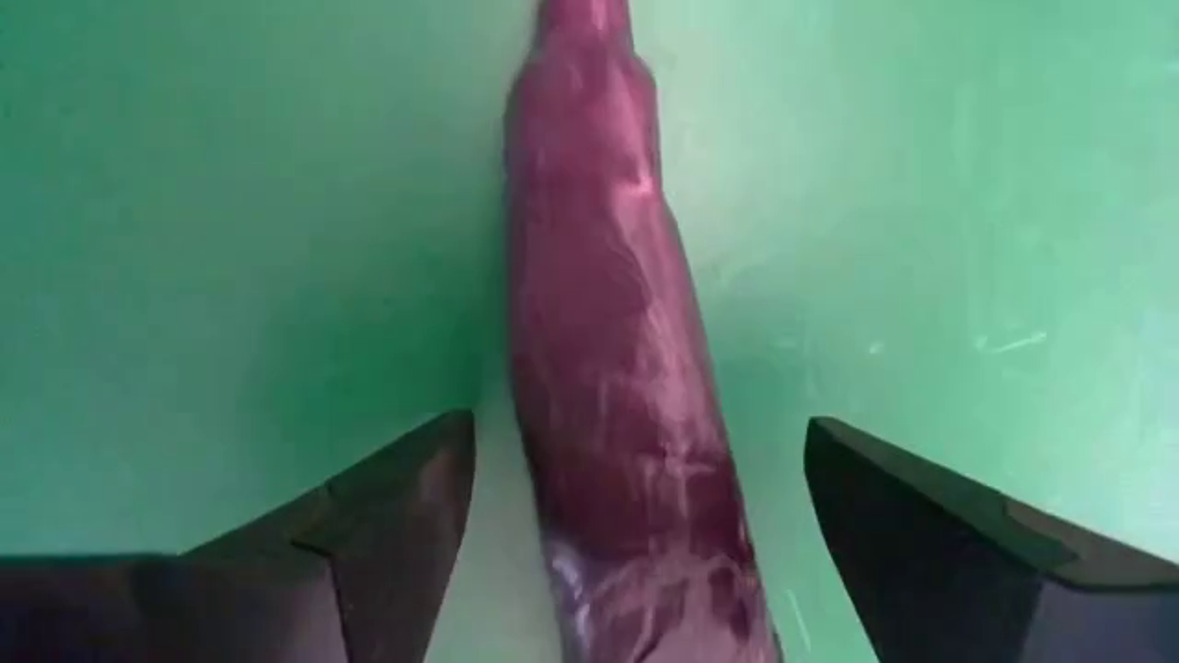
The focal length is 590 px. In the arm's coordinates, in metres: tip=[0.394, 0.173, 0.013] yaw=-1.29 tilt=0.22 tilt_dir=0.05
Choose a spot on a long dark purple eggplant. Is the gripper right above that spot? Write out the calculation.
Long dark purple eggplant: at (618, 369)
Going straight down, the gripper lands at: (650, 435)
Gap right in the picture ≈ -0.008 m
Gap up in the picture ≈ 0.016 m
Picture right, in the arm's axes = (cos(yaw), sin(yaw)) = (cos(-1.29), sin(-1.29)) = (0.277, -0.961)
Picture up, in the arm's axes = (-sin(yaw), cos(yaw)) = (0.961, 0.277)
Move = gap right × picture right + gap up × picture up = -0.008 × (0.277, -0.961) + 0.016 × (0.961, 0.277) = (0.013, 0.012) m
New position = tip + move = (0.394, 0.173) + (0.013, 0.012) = (0.407, 0.185) m
Length of the move = √(0.013² + 0.012²) = 0.018 m
Lined up (within 0.02 m)? 0.018 < 0.02, so yes
